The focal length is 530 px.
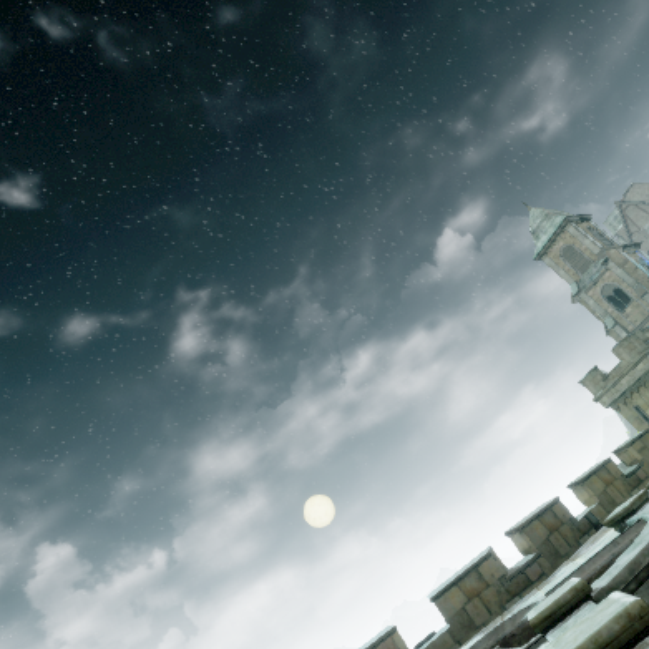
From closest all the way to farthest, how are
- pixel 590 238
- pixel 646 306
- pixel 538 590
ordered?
pixel 538 590
pixel 646 306
pixel 590 238

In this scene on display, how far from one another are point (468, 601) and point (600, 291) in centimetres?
4518

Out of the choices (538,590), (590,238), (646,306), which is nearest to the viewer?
(538,590)

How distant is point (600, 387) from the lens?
30542 millimetres

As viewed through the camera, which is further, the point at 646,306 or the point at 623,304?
the point at 623,304

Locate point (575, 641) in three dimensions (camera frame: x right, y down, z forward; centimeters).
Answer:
(199, 250, 407)

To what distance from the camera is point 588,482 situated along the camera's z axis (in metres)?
17.8

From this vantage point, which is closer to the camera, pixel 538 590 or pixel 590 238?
pixel 538 590

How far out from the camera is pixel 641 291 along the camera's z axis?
159ft

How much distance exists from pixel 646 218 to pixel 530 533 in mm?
77008

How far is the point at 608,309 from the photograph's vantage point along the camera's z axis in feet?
169

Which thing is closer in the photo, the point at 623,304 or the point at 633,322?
the point at 633,322

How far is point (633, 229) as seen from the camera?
78.0m

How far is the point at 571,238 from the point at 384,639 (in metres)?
49.5

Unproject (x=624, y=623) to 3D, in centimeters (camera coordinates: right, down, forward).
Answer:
(226, 224, 384)

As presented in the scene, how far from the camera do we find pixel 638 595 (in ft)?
22.9

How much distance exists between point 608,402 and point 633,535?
22.0m

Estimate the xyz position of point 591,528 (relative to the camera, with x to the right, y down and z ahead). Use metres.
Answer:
(8.47, 6.45, 16.29)

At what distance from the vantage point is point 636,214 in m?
77.4

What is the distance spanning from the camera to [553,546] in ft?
50.0

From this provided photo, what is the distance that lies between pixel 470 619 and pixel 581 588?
9.59 metres

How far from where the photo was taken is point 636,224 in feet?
254

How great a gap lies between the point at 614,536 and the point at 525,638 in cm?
310
